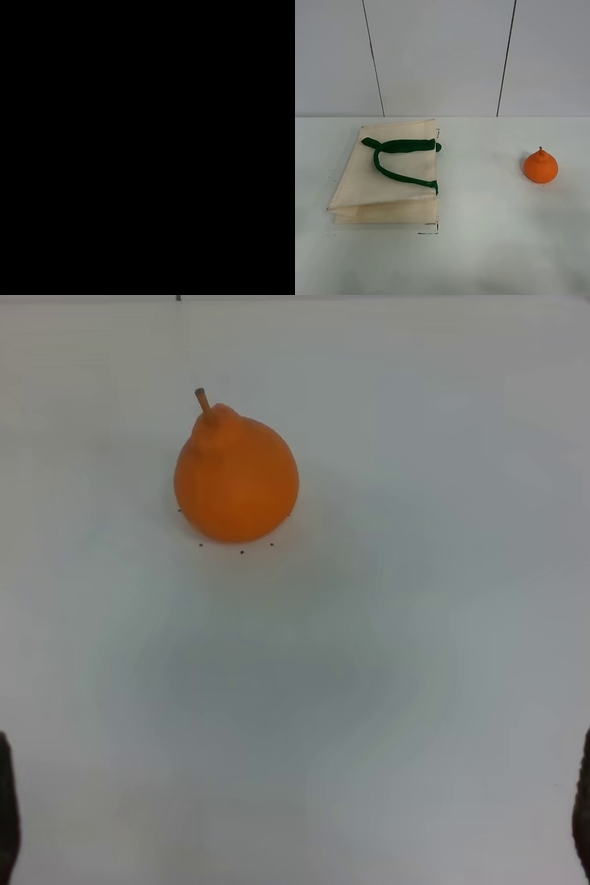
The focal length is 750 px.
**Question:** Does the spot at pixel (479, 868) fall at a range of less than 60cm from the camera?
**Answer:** yes

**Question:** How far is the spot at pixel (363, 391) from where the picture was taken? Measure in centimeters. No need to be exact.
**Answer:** It's about 59cm away.

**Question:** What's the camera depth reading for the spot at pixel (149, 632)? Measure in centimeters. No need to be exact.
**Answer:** Roughly 43cm.

